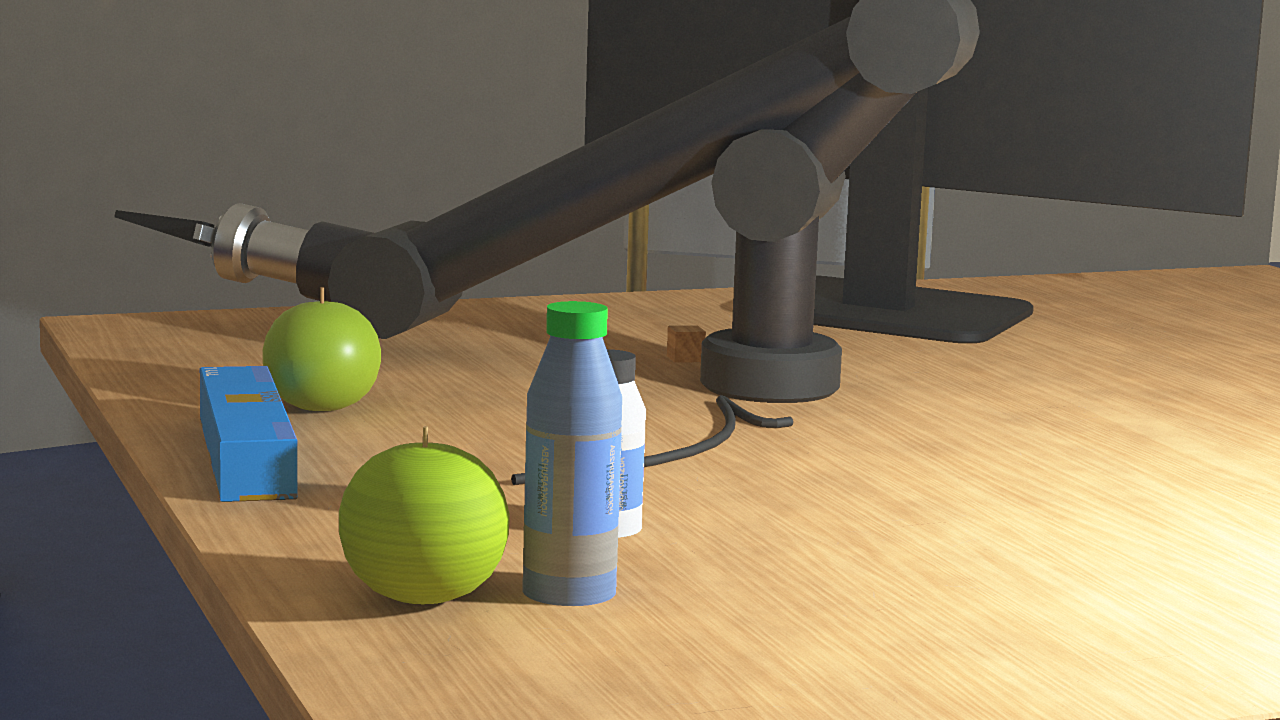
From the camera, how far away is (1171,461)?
4.648 ft

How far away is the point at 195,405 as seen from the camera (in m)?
1.474

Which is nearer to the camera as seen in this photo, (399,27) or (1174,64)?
(1174,64)

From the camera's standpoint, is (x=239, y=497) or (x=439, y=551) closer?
(x=439, y=551)

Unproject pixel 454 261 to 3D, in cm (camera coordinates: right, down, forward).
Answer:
(-13.4, -7.1, 159.8)

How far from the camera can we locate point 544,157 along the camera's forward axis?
4979mm

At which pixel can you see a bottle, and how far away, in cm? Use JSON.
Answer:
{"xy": [572, 463], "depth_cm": 108.4}

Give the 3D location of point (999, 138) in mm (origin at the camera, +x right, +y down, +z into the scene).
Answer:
(291, -179, 1791)

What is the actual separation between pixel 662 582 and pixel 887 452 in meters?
0.315

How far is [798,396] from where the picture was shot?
1.534m

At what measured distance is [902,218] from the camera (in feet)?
5.944

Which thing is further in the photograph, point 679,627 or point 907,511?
point 907,511

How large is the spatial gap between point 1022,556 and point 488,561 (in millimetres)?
310

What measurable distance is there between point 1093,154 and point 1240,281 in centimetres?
38.7

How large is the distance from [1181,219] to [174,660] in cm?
376.8

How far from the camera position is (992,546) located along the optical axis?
1223mm

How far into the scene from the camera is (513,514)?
1.252 m

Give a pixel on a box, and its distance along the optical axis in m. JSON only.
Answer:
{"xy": [248, 434], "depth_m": 1.264}

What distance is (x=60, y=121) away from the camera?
4.327 metres
